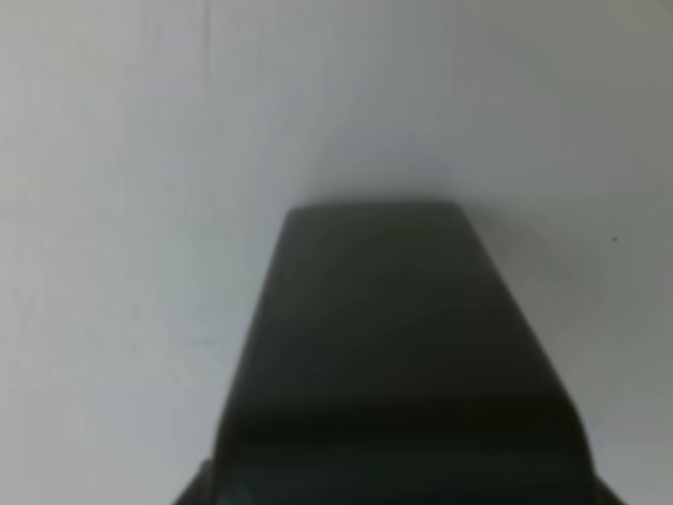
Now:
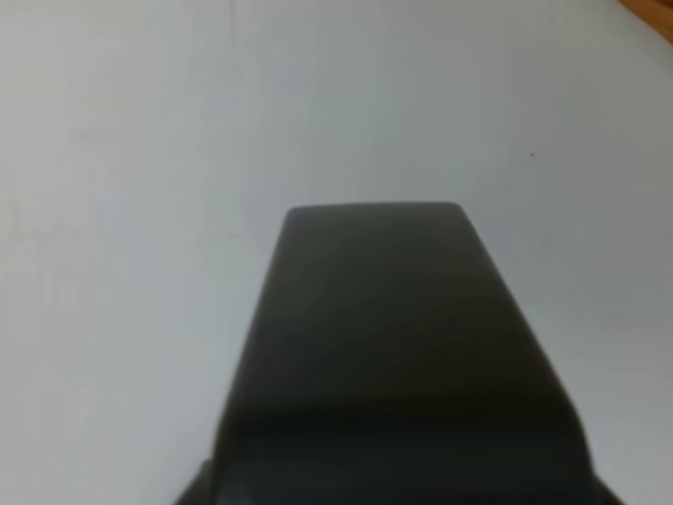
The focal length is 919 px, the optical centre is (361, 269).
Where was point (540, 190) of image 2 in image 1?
[631, 282]
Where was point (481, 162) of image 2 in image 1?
[555, 247]
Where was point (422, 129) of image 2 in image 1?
[480, 204]
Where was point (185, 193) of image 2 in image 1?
[164, 284]
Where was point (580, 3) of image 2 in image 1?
out of view
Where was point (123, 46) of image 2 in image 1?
[79, 94]
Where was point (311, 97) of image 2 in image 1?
[333, 161]
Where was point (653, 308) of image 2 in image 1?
out of view
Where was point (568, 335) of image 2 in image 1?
[655, 461]
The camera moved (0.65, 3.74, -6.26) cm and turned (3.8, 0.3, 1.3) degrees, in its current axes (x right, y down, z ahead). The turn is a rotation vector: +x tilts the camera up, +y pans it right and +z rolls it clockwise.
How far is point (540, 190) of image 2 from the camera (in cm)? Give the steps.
Same point in image 1: (631, 282)
Lens distortion: small
With the camera's turn undone = (631, 282) rotated by (-3.8, -0.3, -1.3) degrees = (627, 337)
Disparity in y = 337 − 190 = 147 px
Pixels from centre = 337 − 269 = 68 px
Depth = (focal length × move down − pixels from centre × move ahead) / disparity = (919 × 3.74 − 68 × (-6.26)) / 147 = (3437.06 − (-425.68)) / 147 = 3862.74 / 147 = 26.3 cm
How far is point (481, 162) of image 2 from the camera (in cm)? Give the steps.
Same point in image 1: (555, 247)
Lens distortion: small
With the camera's turn undone = (555, 247) rotated by (-3.8, -0.3, -1.3) degrees = (550, 304)
Disparity in y = 304 − 162 = 142 px
Pixels from centre = 304 − 269 = 35 px
Depth = (focal length × move down − pixels from centre × move ahead) / disparity = (919 × 3.74 − 35 × (-6.26)) / 142 = (3437.06 − (-219.1)) / 142 = 3656.16 / 142 = 25.7 cm
